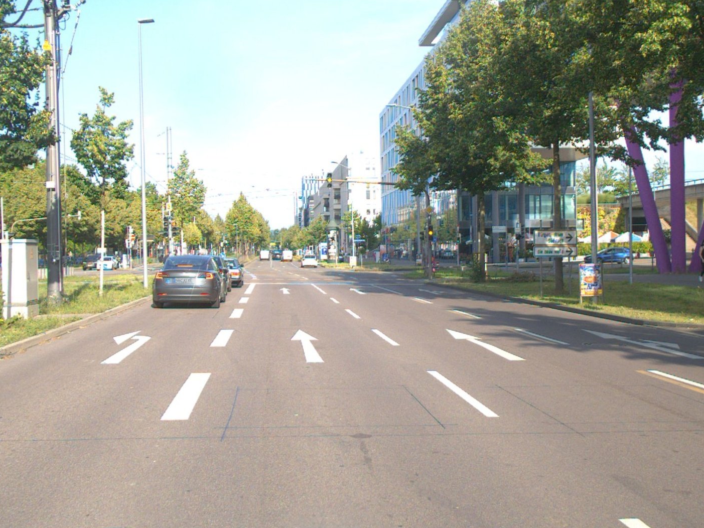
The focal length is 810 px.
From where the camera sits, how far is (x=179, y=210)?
47.0m

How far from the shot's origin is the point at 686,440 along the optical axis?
6880 mm

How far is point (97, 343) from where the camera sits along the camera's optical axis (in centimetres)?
1465

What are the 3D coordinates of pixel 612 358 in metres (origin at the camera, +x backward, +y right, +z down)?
(-12.45, 3.98, 1.38)

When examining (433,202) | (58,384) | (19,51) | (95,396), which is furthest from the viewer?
(433,202)

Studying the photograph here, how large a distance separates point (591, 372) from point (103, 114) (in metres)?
18.5

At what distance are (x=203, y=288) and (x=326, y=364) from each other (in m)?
10.9

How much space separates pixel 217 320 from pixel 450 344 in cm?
743

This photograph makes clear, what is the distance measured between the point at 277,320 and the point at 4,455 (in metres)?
14.0

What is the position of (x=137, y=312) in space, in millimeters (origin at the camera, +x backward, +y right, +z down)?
(-23128, -6149, 1321)

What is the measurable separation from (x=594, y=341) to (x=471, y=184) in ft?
79.9

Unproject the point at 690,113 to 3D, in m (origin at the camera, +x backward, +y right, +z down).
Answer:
(-18.26, 7.61, -3.23)

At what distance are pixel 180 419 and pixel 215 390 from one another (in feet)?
5.77

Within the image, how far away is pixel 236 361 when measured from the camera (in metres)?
12.1

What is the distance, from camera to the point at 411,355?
42.4 ft

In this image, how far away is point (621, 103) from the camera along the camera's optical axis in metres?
25.3

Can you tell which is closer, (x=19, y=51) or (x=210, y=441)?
(x=210, y=441)

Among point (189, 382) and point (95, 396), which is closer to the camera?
point (95, 396)

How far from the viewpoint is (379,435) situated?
7017 millimetres

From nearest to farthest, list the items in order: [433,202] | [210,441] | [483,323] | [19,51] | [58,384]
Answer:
[210,441] < [58,384] < [19,51] < [483,323] < [433,202]

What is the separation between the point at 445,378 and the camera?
1041 cm

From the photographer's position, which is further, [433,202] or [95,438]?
[433,202]

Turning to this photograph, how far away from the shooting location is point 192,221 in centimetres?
4784
